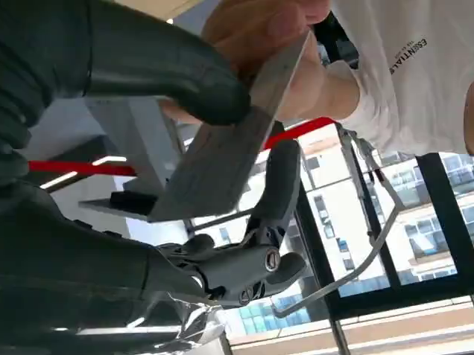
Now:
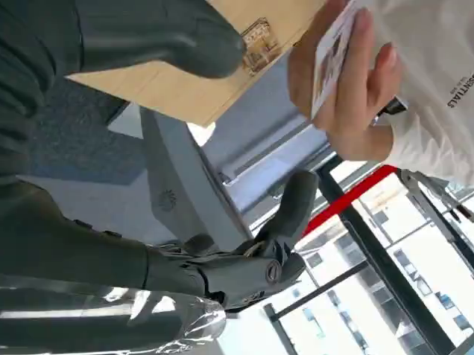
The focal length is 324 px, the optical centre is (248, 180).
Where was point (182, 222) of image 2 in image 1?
[116, 122]
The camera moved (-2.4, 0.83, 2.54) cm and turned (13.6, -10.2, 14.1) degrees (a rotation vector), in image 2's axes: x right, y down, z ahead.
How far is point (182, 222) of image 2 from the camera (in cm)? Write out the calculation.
Match in image 1: (116, 122)
Lens distortion: small
Corrected for the turn = (116, 122) rotated by (-13.6, 10.2, -14.1) degrees = (179, 225)
Disparity in x = 179 − 182 = -3 px, too small to triangulate
Depth ≈ 126.4 cm
